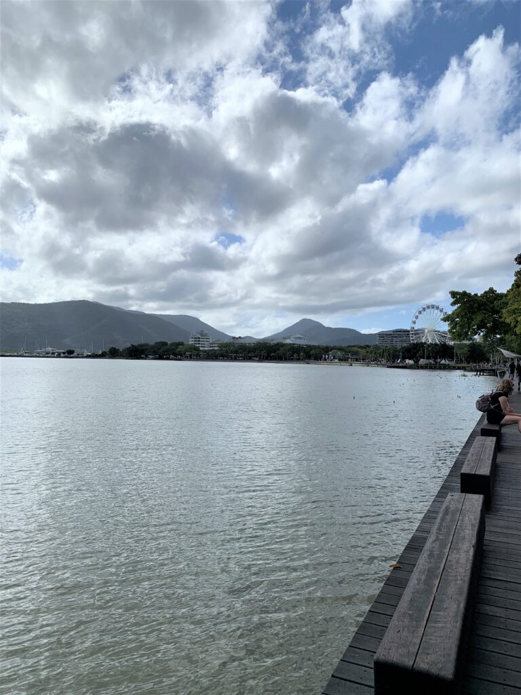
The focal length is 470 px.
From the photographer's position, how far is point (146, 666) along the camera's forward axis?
5387mm

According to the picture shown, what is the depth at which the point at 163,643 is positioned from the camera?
19.1ft

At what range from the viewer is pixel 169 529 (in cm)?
974

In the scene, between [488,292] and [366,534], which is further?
[488,292]

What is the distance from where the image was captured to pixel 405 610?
345cm

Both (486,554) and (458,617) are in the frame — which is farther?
(486,554)

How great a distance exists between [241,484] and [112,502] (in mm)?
3403

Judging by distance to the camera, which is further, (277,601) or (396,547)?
(396,547)

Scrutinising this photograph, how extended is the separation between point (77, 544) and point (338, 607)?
5192 millimetres

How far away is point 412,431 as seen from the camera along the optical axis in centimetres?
2333

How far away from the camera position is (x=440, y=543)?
184 inches

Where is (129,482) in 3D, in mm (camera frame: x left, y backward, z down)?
(3719, -13500, 3854)

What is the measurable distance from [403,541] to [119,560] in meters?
5.14

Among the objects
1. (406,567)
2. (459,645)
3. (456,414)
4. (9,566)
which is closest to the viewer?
(459,645)

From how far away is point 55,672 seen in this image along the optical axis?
5.34 m

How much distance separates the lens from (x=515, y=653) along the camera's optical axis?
3928 millimetres

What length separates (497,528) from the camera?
6879 mm

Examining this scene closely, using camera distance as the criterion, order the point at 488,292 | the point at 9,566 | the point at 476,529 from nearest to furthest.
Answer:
the point at 476,529 → the point at 9,566 → the point at 488,292

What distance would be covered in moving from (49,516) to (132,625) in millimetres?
5369

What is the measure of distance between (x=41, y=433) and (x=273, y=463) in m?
12.6

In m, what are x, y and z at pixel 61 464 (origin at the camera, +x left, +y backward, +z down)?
(6.66, -15.86, 3.91)

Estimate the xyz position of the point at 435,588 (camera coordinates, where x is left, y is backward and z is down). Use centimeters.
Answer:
(-138, -375, 191)

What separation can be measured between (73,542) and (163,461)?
7.18 meters
